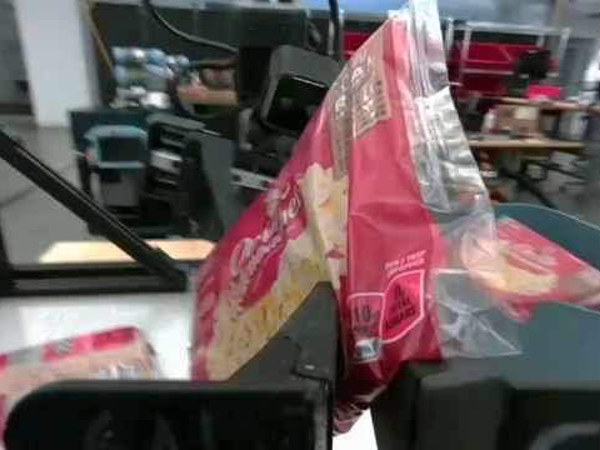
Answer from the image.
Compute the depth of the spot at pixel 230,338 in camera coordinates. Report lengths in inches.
5.4 inches

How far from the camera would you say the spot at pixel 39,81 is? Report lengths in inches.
161.2 inches

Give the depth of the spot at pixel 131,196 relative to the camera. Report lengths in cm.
250.2 centimetres

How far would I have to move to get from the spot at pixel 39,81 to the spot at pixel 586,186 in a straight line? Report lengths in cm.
517.3 centimetres

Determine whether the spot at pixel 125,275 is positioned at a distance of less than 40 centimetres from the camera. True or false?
False

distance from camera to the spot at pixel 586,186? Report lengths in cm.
324.0 centimetres

